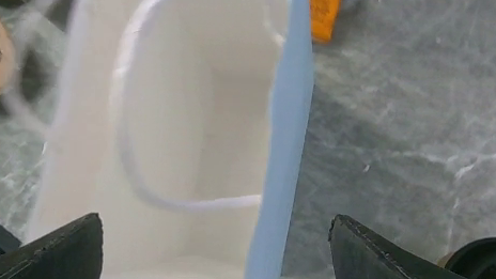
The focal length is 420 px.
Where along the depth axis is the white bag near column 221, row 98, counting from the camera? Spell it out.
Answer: Eighteen inches.
